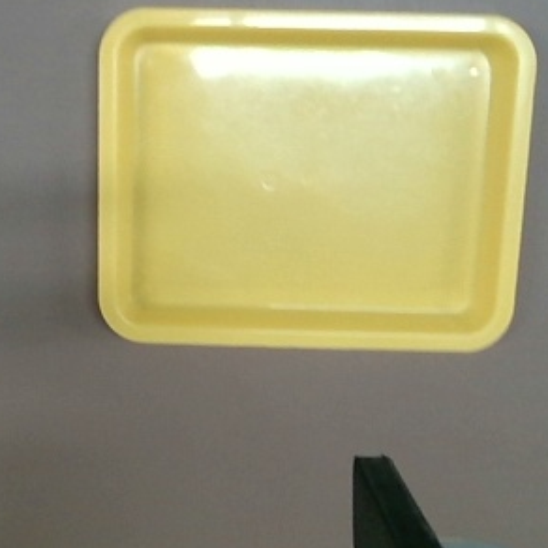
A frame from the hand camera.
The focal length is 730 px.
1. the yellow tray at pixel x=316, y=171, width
33.2 cm
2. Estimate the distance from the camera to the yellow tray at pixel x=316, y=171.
59.1 cm
